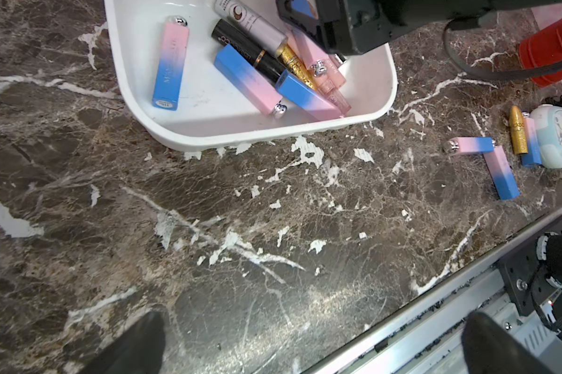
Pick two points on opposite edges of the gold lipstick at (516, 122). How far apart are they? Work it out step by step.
Actual size ≈ 7.1 cm
Edge pixels: (514, 105), (520, 153)
Size in pixels = √((520 − 514)² + (153 − 105)²) = 48 px
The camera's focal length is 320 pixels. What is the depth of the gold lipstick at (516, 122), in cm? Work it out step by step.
Distance from the camera = focal length × actual size / size in pixels = 320 × 7.1 / 48 = 47.3 cm
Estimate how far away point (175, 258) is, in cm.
25.4
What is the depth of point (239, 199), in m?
0.288
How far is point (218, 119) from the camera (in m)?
0.295
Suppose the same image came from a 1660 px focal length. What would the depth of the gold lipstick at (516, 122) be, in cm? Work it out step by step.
Distance from the camera = focal length × actual size / size in pixels = 1660 × 7.1 / 48 = 245.5 cm
